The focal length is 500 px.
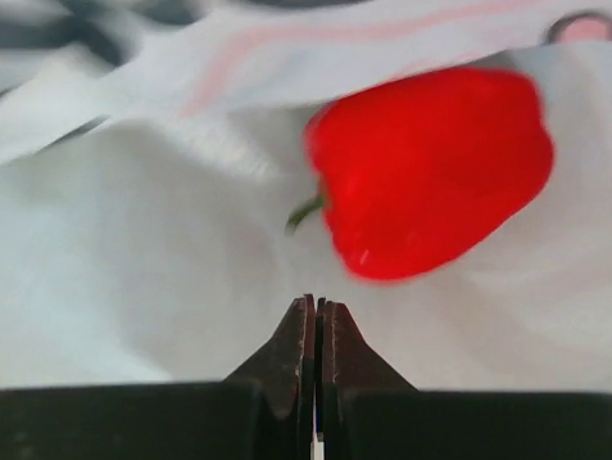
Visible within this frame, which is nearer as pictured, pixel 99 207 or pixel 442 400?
pixel 442 400

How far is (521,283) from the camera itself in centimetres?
24.3

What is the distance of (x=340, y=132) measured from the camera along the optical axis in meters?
0.19

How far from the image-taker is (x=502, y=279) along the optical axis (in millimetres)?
243

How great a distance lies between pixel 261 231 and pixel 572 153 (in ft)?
0.48

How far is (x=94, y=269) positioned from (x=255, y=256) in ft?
0.25

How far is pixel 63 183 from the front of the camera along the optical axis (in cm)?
22.7

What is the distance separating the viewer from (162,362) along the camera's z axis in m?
0.24

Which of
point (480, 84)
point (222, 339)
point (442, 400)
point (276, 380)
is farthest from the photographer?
point (222, 339)

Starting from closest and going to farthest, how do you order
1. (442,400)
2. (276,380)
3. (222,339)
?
1. (442,400)
2. (276,380)
3. (222,339)

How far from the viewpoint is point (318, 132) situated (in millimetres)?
195

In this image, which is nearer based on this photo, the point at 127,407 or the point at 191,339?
the point at 127,407

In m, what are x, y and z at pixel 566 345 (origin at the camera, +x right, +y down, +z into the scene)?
(0.135, 0.059, 0.250)

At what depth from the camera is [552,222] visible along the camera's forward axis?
0.23 meters

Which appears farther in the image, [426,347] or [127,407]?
[426,347]

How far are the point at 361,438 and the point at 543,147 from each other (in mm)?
194

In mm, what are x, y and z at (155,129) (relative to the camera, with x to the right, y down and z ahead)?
(-62, -41, 213)

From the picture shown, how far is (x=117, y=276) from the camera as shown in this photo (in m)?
0.24

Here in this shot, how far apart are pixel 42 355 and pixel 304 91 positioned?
178 millimetres

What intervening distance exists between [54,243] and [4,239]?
0.073 ft

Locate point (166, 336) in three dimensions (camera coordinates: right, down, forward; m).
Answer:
(-0.067, 0.051, 0.243)

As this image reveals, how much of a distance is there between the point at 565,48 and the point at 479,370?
0.515 feet

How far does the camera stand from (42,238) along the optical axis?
23.5cm
